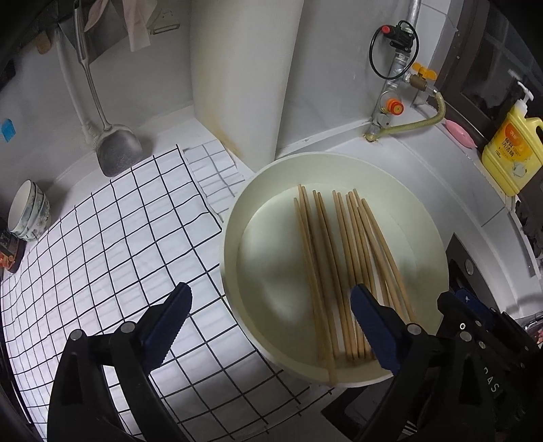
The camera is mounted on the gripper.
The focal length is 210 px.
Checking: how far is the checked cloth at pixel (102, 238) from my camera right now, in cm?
The depth is 26.2 cm.

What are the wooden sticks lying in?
Bowl

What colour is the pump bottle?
The pump bottle is yellow.

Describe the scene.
A large pale bowl holding several thin wooden sticks sits on a counter, partly over a white cloth with a black grid pattern. A metal spatula leans at the upper left, and a tap and a yellow pump bottle are at the upper right. Black gripper parts reach in from the bottom edge.

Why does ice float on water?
Ice floats because it is less dense than liquid water.

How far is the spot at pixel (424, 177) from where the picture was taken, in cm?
Estimated at 39.0 cm.

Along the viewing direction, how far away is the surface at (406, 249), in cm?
That's 27.4 cm.

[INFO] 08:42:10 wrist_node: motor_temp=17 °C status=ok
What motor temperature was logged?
17 °C

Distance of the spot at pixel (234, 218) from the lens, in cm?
Roughly 22.4 cm from the viewpoint.

